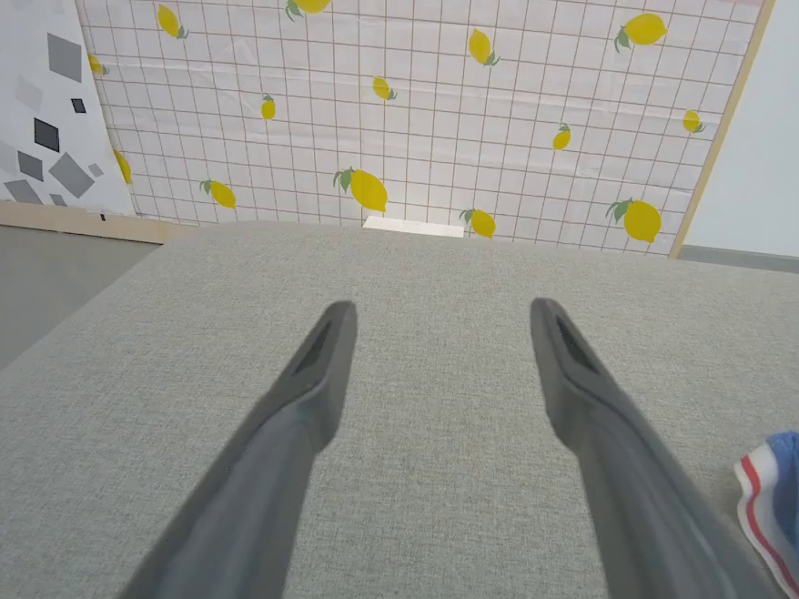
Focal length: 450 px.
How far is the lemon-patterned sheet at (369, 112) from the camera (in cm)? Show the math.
Actual span ≈ 117.1 cm
Edges: (105, 112), (723, 112)
Span in pixels = 723 − 105 = 618 px
Depth = focal length × actual span ÷ span in pixels = 450 × 117.1 ÷ 618 = 85.3 cm
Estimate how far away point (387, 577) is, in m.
0.187
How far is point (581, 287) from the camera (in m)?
0.378
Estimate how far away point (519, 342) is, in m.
0.310
